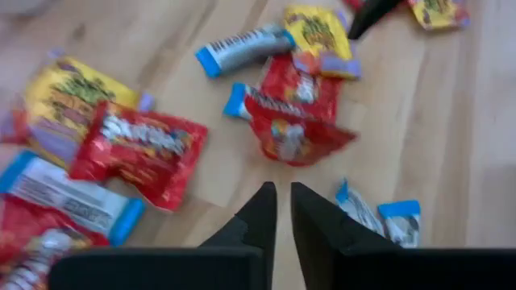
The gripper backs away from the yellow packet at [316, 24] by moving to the left.
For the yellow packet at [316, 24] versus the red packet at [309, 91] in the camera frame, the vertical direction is up.
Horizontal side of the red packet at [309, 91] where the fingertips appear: left
